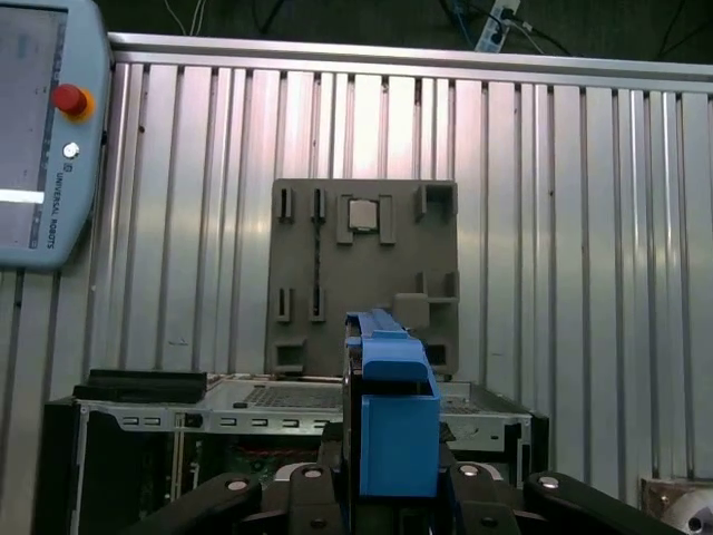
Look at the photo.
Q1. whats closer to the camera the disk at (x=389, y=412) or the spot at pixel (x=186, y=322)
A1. the disk at (x=389, y=412)

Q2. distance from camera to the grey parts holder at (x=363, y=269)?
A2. approximately 490 millimetres

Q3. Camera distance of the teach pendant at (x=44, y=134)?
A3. approximately 467 millimetres

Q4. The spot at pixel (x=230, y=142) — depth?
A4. approximately 508 millimetres

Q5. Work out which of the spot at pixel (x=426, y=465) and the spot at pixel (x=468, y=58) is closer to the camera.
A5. the spot at pixel (x=426, y=465)

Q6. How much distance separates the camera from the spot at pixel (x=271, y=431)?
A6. approximately 311 millimetres

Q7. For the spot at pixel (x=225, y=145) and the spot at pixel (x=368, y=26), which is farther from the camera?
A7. the spot at pixel (x=368, y=26)

